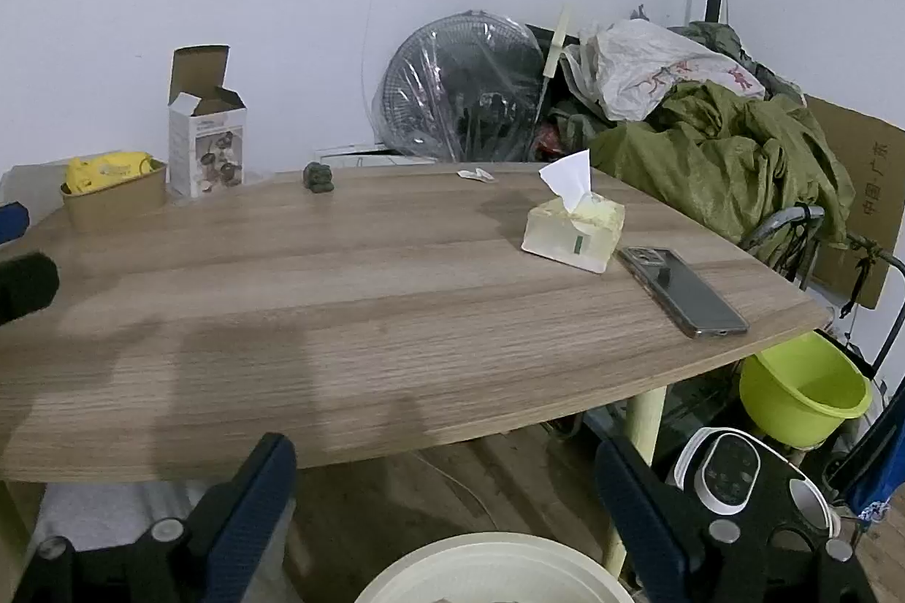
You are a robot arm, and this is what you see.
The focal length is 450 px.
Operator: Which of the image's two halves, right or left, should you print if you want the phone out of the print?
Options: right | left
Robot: left
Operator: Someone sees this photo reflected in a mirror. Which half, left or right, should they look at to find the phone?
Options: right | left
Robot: left
